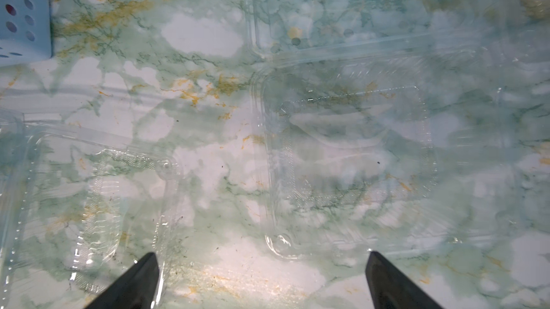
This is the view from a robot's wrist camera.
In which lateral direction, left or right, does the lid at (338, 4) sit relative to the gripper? right
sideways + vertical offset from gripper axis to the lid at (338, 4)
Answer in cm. right 7.9cm, up 10.8cm
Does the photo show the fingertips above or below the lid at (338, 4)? below
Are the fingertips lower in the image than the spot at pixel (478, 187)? yes
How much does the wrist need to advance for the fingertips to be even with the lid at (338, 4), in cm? about 18.3cm
